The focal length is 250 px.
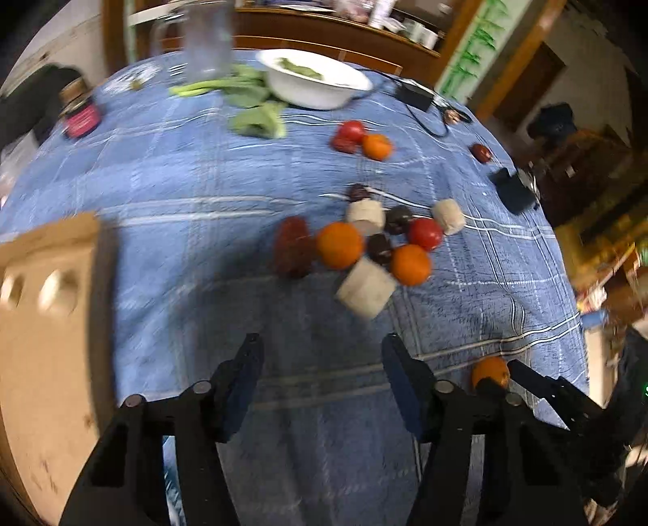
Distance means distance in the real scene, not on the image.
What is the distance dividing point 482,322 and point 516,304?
2.37 inches

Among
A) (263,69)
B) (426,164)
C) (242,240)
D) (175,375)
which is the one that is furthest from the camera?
(263,69)

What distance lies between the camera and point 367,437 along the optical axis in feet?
0.447

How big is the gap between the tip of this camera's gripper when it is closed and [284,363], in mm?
36

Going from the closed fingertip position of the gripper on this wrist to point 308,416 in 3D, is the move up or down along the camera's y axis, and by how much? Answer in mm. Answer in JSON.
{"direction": "down", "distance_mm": 54}

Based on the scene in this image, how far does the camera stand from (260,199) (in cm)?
19.3

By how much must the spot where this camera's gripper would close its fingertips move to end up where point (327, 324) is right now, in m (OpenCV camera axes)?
(0.003, 0.000, 0.033)

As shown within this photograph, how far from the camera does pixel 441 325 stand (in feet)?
0.604

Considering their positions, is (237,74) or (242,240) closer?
(242,240)

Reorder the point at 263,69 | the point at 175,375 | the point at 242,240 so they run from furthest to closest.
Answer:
the point at 263,69 > the point at 242,240 > the point at 175,375

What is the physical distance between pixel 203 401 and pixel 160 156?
23.3 centimetres

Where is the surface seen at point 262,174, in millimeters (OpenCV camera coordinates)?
(-54, -87, 204)

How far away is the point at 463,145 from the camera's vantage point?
1.129ft

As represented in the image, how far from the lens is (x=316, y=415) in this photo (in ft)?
0.447

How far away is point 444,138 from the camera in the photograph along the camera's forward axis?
33.0cm

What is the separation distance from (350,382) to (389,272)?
8.9cm

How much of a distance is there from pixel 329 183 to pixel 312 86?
0.124m

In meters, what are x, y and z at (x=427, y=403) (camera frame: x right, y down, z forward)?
(0.033, 0.041, 0.066)

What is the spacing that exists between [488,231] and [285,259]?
0.249 metres

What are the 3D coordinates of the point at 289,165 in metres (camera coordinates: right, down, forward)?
(-0.031, -0.099, 0.214)

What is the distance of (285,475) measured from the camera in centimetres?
11.4

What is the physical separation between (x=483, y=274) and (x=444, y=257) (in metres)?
0.055

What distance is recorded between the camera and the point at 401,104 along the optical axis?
35.2cm

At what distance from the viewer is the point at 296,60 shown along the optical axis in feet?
0.848

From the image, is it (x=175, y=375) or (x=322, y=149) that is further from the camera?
(x=322, y=149)

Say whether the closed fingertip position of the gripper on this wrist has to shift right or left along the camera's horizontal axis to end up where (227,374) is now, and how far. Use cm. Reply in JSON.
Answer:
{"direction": "left", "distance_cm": 3.7}

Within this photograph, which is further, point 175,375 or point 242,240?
point 242,240
